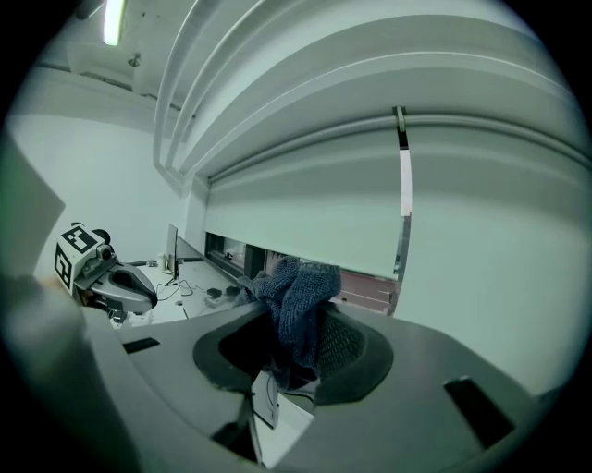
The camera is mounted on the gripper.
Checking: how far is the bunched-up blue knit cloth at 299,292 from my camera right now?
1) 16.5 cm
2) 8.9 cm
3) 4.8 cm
2) 8.9 cm
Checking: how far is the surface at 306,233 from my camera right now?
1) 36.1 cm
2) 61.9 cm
2) 61.9 cm
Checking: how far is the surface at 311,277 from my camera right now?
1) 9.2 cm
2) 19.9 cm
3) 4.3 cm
1) 9.2 cm
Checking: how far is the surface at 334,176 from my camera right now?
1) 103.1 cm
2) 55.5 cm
2) 55.5 cm
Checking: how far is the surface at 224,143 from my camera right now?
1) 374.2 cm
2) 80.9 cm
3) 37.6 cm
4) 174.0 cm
2) 80.9 cm
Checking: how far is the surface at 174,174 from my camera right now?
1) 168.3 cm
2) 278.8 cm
1) 168.3 cm
